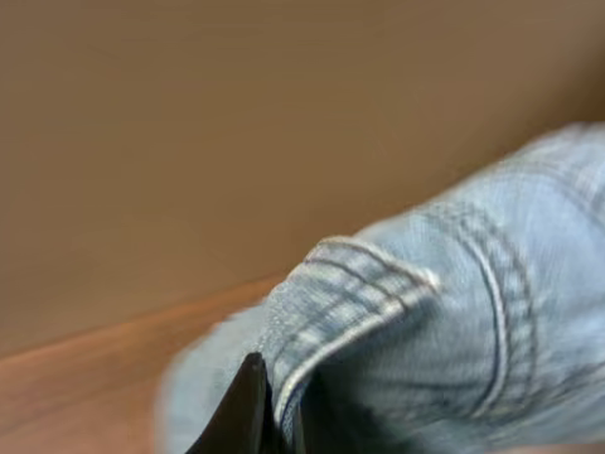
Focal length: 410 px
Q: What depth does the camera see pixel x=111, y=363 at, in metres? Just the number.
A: 0.533
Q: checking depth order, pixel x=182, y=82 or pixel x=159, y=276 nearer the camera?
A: pixel x=182, y=82
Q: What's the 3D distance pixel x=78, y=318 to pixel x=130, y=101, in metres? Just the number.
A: 0.317
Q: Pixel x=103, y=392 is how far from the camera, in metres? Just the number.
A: 0.505
